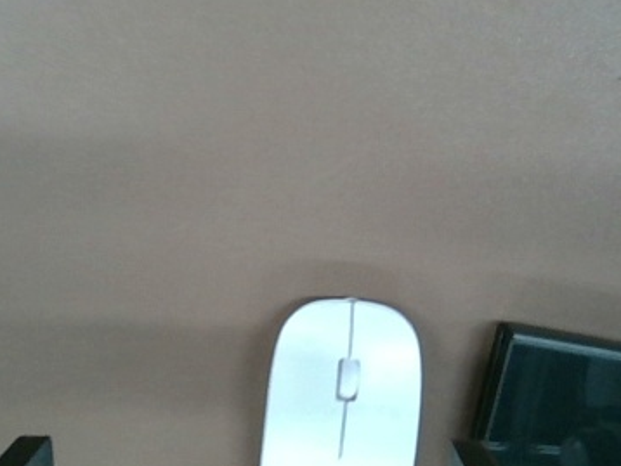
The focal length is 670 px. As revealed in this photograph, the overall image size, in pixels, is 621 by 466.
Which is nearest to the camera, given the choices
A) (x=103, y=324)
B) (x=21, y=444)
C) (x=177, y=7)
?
(x=21, y=444)

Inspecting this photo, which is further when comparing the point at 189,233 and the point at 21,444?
the point at 189,233

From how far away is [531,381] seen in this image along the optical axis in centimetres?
26.0

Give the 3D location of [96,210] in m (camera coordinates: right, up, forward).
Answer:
(-0.082, 0.009, 0.254)

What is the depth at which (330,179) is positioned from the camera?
0.254 m

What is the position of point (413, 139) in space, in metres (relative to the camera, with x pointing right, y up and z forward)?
(0.039, 0.035, 0.252)

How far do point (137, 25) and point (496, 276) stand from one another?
0.165 m

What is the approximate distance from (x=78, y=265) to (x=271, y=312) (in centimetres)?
7.7

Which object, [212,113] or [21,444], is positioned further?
[212,113]

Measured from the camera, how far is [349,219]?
258 mm

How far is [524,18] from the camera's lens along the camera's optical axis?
0.245 meters

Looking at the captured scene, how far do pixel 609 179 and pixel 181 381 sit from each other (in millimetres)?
184

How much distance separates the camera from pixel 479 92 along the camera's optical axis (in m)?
0.250

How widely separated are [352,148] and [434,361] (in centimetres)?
9.1

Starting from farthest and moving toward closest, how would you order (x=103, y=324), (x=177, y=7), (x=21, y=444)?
(x=103, y=324) → (x=177, y=7) → (x=21, y=444)

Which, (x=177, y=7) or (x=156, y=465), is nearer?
(x=177, y=7)

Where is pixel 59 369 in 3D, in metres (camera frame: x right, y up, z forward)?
(-0.100, -0.055, 0.266)

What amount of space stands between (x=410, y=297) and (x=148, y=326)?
0.339 feet

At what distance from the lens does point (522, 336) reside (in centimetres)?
25.8

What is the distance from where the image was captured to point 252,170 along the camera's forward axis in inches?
9.96

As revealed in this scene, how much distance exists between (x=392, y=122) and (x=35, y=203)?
13.9 cm

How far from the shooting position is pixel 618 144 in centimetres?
25.5

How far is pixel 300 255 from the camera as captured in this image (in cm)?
26.0
